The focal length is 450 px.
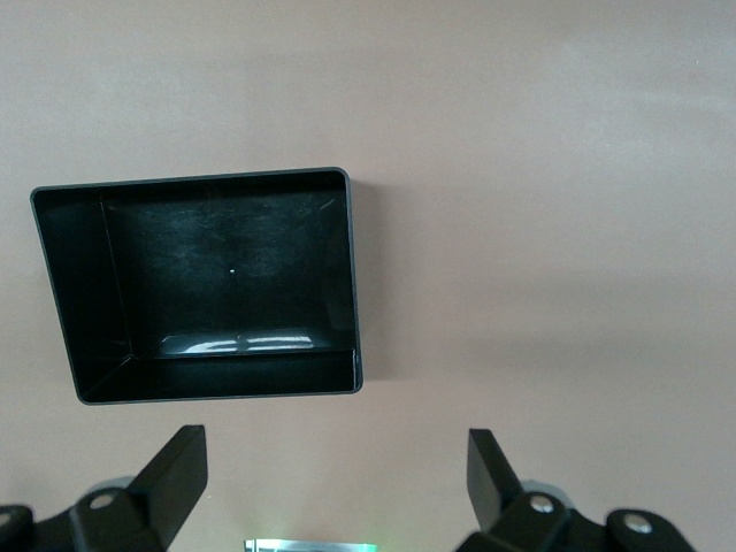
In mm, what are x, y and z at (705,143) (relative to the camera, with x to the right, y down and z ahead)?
(394, -159, 519)

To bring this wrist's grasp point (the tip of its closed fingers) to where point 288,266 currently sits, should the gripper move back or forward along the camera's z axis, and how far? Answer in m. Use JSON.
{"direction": "forward", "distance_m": 0.381}

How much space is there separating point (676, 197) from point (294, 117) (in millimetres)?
468

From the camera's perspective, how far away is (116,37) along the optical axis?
0.500m

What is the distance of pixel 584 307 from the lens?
566 millimetres

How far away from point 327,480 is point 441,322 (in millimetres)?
280

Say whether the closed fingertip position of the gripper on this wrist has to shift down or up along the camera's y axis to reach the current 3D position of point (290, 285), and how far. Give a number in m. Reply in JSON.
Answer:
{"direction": "up", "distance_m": 0.050}

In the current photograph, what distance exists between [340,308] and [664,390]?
0.446 metres

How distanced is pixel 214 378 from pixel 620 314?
509 mm

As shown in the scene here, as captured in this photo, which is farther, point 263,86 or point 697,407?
point 697,407

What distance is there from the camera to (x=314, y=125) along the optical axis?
0.520 meters

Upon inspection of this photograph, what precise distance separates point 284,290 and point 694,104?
0.529 meters

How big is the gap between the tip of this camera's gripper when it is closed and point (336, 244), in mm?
389

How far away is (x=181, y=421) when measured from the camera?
608 millimetres

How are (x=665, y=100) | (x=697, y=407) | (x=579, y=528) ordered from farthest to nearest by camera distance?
(x=697, y=407), (x=665, y=100), (x=579, y=528)

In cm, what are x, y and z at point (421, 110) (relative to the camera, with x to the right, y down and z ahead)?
(5.9, -19.4, 51.5)

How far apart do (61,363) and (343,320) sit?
0.386 m

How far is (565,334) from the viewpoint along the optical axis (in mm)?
574

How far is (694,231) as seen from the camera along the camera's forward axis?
54.3 cm

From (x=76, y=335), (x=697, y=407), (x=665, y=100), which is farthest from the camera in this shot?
(x=697, y=407)

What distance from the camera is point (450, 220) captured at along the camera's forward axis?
54.3 centimetres

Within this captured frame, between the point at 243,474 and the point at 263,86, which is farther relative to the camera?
the point at 243,474

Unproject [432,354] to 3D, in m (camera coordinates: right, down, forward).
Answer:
(0.081, 0.101, 0.583)

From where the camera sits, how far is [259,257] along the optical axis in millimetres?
542

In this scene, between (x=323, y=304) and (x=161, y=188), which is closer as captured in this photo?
(x=161, y=188)

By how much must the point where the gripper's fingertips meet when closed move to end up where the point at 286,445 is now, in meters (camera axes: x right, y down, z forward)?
(-0.106, 0.173, 0.451)

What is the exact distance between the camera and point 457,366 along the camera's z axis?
586 millimetres
